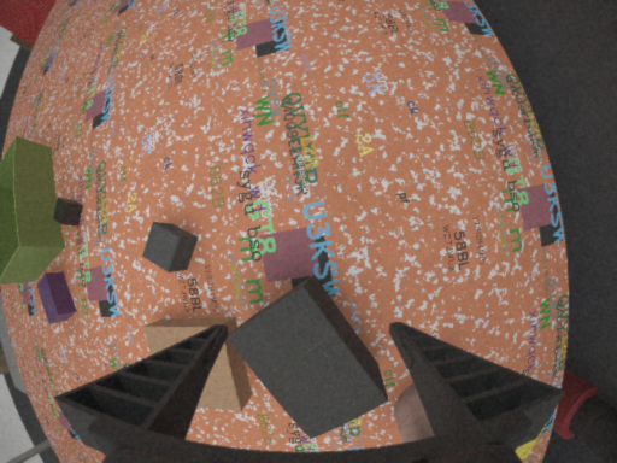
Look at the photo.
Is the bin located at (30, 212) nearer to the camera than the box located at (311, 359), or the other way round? The box
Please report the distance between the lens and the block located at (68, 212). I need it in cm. 27.5 cm
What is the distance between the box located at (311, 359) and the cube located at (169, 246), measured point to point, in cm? 16.5 cm
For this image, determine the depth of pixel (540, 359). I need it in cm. 21.8 cm
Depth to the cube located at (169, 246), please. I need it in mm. 236 mm
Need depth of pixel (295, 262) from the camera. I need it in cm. 26.0 cm
